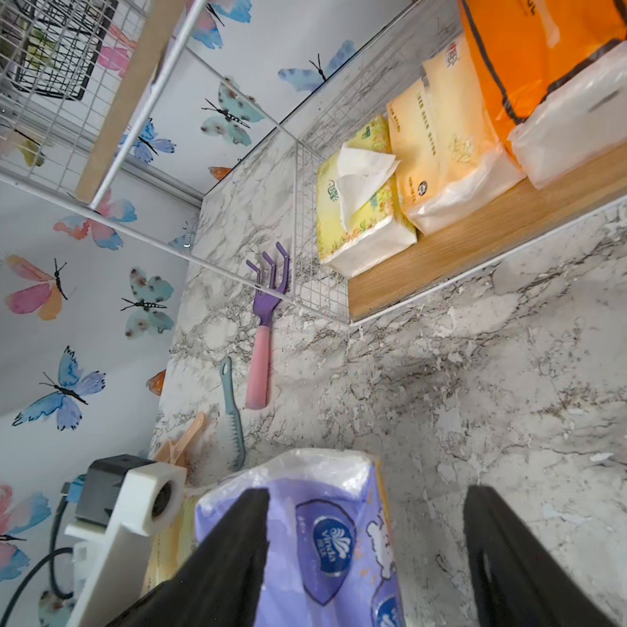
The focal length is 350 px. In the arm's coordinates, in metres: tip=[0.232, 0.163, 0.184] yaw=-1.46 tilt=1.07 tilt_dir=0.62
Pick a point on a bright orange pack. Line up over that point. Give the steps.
Bright orange pack: pixel (534, 42)
Where the gripper would land: (551, 493)
Offset right in the image: about 0.061 m, ignoring height (the point only appears left of the landing spot because of the viewpoint)
Offset up in the image: about 0.233 m
Image right, in the arm's axes = (cos(yaw), sin(yaw)) = (cos(-1.46), sin(-1.46)) = (0.111, -0.994)
Image up, in the arm's axes = (-sin(yaw), cos(yaw)) = (0.994, 0.111)
Move = offset right * image right + offset up * image up = 0.061 * (0.111, -0.994) + 0.233 * (0.994, 0.111) = (0.238, -0.035) m
New position = tip + move = (0.232, 0.163) + (0.238, -0.035) = (0.470, 0.128) m
Distance to move = sqrt(0.238^2 + (-0.035)^2) = 0.241 m
Lined up already (within 0.02 m)? 0.241 >= 0.02, so no
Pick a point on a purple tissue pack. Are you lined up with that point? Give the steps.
Purple tissue pack: pixel (328, 571)
Where the gripper would land: (551, 493)
Offset right in the image: about -0.068 m
Offset up in the image: about -0.030 m
Image right, in the arm's axes = (cos(yaw), sin(yaw)) = (cos(-1.46), sin(-1.46)) = (0.111, -0.994)
Image up, in the arm's axes = (-sin(yaw), cos(yaw)) = (0.994, 0.111)
Move = offset right * image right + offset up * image up = -0.068 * (0.111, -0.994) + (-0.030) * (0.994, 0.111) = (-0.037, 0.064) m
New position = tip + move = (0.232, 0.163) + (-0.037, 0.064) = (0.195, 0.227) m
Distance to move = sqrt((-0.037)^2 + 0.064^2) = 0.074 m
Lined up (within 0.02 m)? 0.074 >= 0.02, so no
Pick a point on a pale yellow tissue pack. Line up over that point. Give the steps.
Pale yellow tissue pack: pixel (446, 147)
Where the gripper would land: (551, 493)
Offset right in the image: about -0.013 m
Offset up in the image: about 0.228 m
Image right, in the arm's axes = (cos(yaw), sin(yaw)) = (cos(-1.46), sin(-1.46)) = (0.111, -0.994)
Image up, in the arm's axes = (-sin(yaw), cos(yaw)) = (0.994, 0.111)
Move = offset right * image right + offset up * image up = -0.013 * (0.111, -0.994) + 0.228 * (0.994, 0.111) = (0.225, 0.038) m
New position = tip + move = (0.232, 0.163) + (0.225, 0.038) = (0.457, 0.201) m
Distance to move = sqrt(0.225^2 + 0.038^2) = 0.228 m
Lined up already (within 0.02 m)? 0.228 >= 0.02, so no
